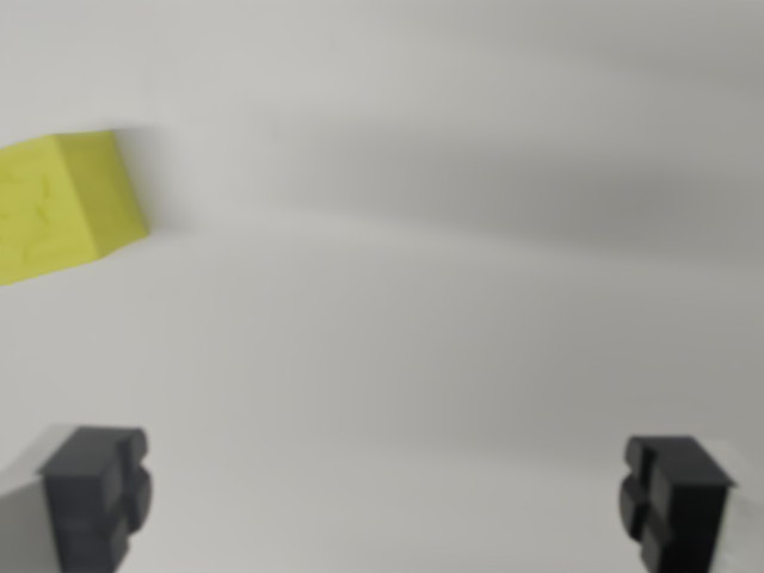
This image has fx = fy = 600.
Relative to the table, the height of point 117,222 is 26 millimetres.
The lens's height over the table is 300 millimetres.
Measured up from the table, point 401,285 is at 0 millimetres.
